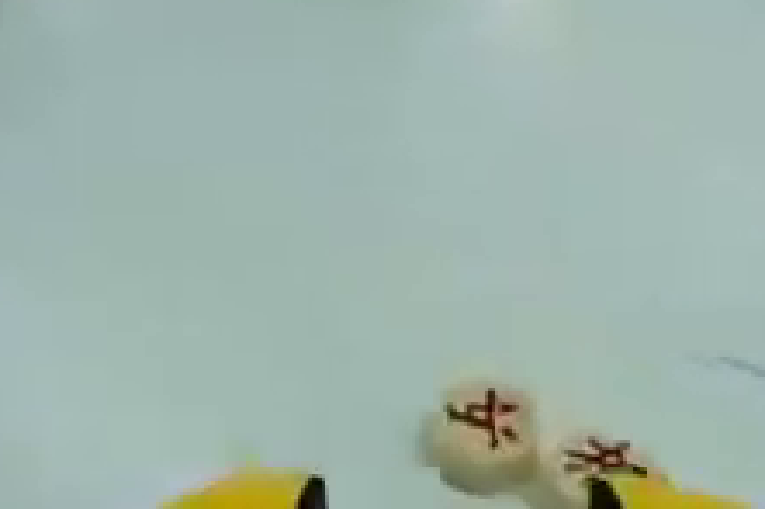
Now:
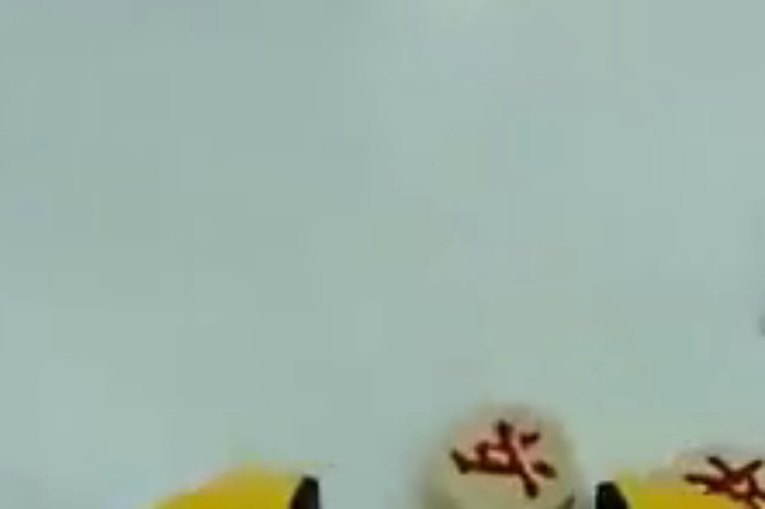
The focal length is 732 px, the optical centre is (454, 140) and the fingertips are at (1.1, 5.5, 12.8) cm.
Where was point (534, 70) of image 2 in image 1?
[551, 118]
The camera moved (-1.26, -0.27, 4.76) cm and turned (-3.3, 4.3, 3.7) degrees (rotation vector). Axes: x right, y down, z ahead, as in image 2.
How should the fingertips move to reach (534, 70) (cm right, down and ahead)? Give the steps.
Same point in image 1: (551, 118)
Lens distortion: small
Without the rotation = (551, 118) rotated by (3.3, -4.3, -3.7) degrees = (493, 72)
Parallax in x = 493 - 534 = -41 px
Pixels from centre = 493 - 454 = 39 px
Depth = (focal length × move right - pixels from centre × move ahead) / parallax = (732 × (-1.26) - 39 × 4.76) / (-41) = (-922.32 - 185.64) / (-41) = -1107.96 / (-41) = 27.0 cm
Right of the camera = (x - centre x) × depth / focal length = (534 - 454) × 27.0 / 732 = 3.0 cm
Down from the camera = (y - centre y) × depth / focal length = (70 - 140) × 27.0 / 732 = -2.6 cm
From the fingertips = (right, down, depth) - fingertips = (3.0, -2.6, 27.0) - (1.1, 5.5, 12.8) = (1.9, -8.1, 14.2) cm
Between the fingers? no
